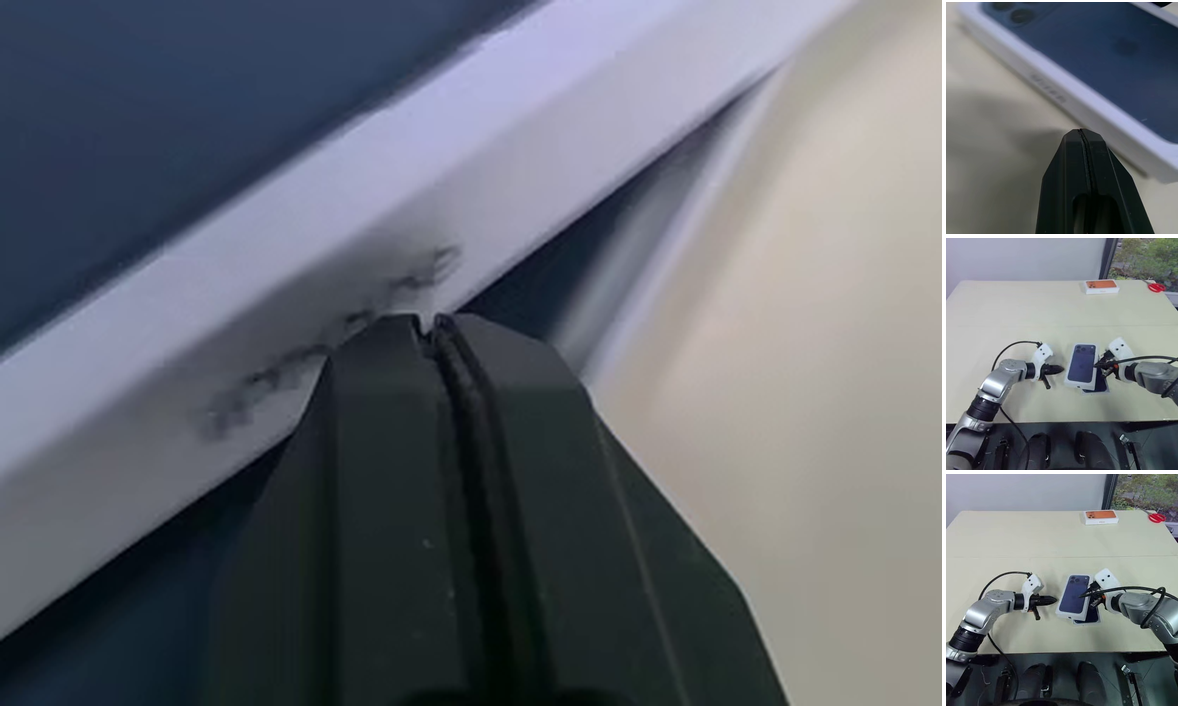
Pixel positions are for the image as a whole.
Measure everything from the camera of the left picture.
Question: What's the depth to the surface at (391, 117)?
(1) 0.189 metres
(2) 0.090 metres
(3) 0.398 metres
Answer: (2)

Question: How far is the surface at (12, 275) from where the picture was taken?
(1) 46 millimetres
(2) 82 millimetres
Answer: (2)

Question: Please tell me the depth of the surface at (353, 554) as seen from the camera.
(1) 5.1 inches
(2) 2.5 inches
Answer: (2)

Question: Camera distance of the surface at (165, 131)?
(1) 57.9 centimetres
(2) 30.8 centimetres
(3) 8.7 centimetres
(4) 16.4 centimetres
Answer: (3)

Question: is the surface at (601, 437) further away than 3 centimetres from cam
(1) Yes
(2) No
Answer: (1)

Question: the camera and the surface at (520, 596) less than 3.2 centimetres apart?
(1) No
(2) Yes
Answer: (1)

